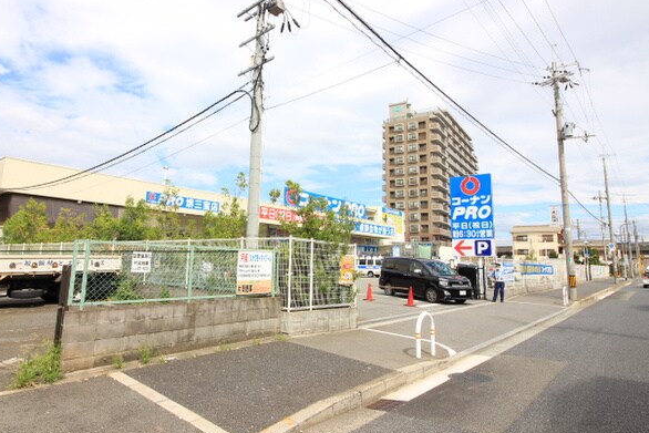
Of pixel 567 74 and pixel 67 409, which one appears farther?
pixel 567 74

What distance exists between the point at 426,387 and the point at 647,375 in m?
3.67

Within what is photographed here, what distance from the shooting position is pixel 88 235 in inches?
826

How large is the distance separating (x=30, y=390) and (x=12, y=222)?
20.4 metres

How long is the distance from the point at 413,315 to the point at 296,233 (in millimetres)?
5353

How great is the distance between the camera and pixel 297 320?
851 centimetres

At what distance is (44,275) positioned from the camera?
11.3 metres

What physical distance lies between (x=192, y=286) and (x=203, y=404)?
2.79 meters

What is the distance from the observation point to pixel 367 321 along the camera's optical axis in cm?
1129

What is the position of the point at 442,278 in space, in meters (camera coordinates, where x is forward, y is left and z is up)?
(16.98, -4.78, -2.53)

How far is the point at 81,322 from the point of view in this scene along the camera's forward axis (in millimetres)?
5331

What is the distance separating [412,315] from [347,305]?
4067mm

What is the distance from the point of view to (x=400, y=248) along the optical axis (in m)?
51.4

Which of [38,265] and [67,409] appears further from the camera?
[38,265]

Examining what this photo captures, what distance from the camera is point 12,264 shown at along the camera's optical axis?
10675mm

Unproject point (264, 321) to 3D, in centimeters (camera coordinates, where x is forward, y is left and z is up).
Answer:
(798, 120, -207)

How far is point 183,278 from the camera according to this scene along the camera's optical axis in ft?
23.1

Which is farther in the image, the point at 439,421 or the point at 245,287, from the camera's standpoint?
the point at 245,287

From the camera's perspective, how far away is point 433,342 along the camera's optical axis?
742 centimetres

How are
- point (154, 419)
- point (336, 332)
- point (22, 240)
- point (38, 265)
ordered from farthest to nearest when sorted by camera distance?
1. point (22, 240)
2. point (38, 265)
3. point (336, 332)
4. point (154, 419)

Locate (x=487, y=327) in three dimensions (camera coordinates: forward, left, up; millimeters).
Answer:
(11562, -4466, -3042)

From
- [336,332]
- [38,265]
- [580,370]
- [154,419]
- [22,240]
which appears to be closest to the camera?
[154,419]

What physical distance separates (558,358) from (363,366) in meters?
4.13
